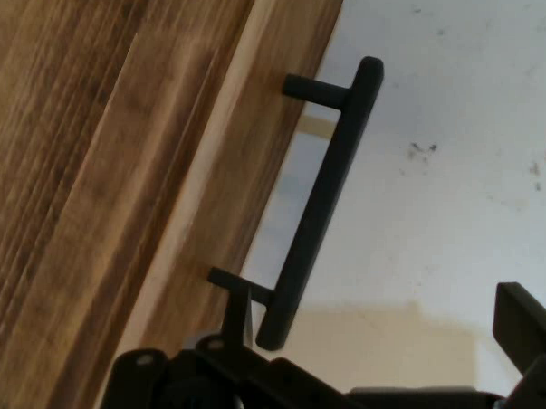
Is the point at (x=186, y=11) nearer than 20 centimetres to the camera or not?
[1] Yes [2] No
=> [2]
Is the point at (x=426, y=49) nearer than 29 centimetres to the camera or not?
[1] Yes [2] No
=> [2]
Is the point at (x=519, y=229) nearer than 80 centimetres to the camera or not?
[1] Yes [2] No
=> [1]
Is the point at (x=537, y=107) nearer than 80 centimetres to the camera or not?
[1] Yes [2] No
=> [1]
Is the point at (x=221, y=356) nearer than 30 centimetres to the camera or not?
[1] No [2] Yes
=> [2]
